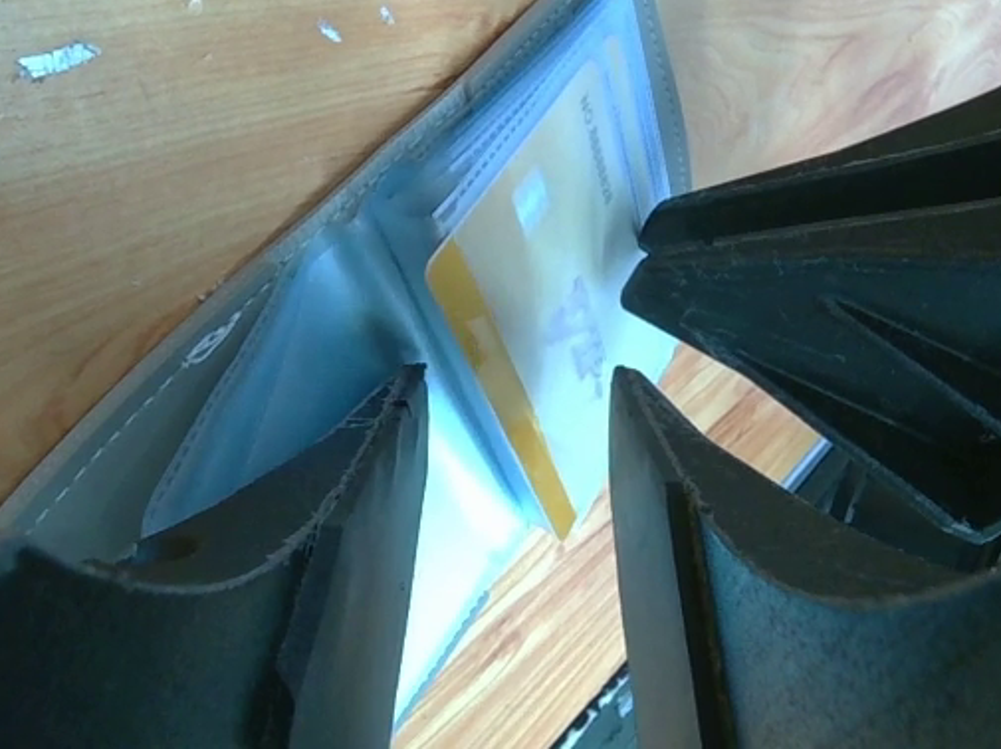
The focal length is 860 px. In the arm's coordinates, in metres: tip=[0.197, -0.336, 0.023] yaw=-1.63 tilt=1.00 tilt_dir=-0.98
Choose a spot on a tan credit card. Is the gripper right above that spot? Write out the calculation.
Tan credit card: at (528, 268)
Spot straight below the gripper: (488, 372)
Offset right in the image ~ 0.010 m
Offset up in the image ~ 0.018 m
Image right, in the arm's axes = (cos(yaw), sin(yaw)) = (cos(-1.63), sin(-1.63)) = (-0.059, -0.998)
Image up, in the arm's axes = (-sin(yaw), cos(yaw)) = (0.998, -0.059)
Move = offset right * image right + offset up * image up = 0.010 * (-0.059, -0.998) + 0.018 * (0.998, -0.059) = (0.017, -0.011) m
Goal = tip + move = (0.197, -0.336) + (0.017, -0.011) = (0.214, -0.347) m
Distance to move = sqrt(0.017**2 + (-0.011)**2) = 0.02025 m
Lined up (within 0.02 m)? 0.02025 >= 0.02, so no
